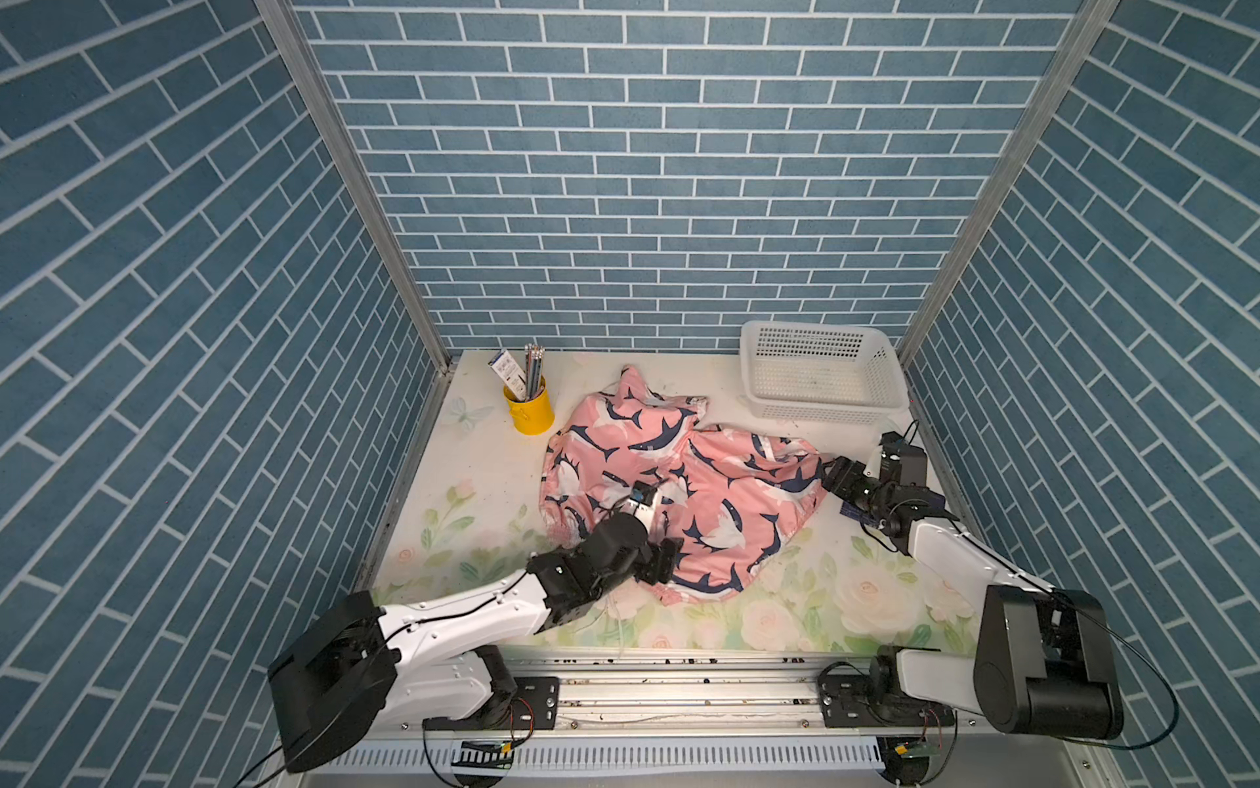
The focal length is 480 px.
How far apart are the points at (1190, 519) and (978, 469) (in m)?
0.388
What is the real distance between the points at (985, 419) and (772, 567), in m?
0.520
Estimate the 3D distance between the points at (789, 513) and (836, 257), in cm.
56.0
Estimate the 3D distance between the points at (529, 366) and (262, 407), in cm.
44.4
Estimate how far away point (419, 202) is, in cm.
94.6
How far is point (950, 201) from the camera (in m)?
0.954
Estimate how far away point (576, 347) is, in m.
1.244
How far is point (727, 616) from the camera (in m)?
0.842
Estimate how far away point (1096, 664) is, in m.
0.426
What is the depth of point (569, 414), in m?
1.107
